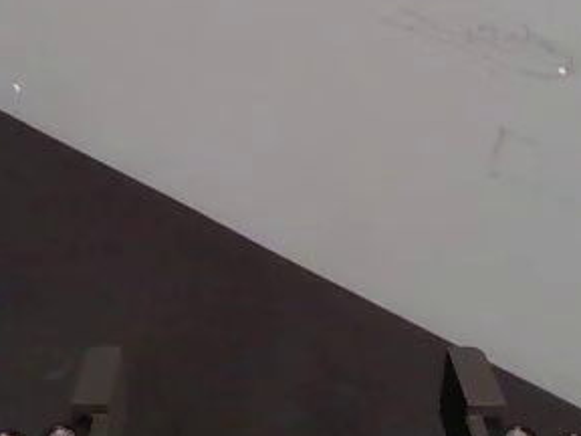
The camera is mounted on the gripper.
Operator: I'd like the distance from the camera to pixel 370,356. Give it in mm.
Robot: 422 mm, roughly.
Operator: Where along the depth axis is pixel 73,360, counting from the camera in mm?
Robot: It's 339 mm away.
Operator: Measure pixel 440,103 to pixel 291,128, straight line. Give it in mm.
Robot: That's roughly 84 mm.
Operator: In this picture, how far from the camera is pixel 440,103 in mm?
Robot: That's 412 mm.
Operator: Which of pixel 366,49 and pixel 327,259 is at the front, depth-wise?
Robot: I'd say pixel 366,49.
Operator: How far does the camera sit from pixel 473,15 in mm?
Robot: About 386 mm.
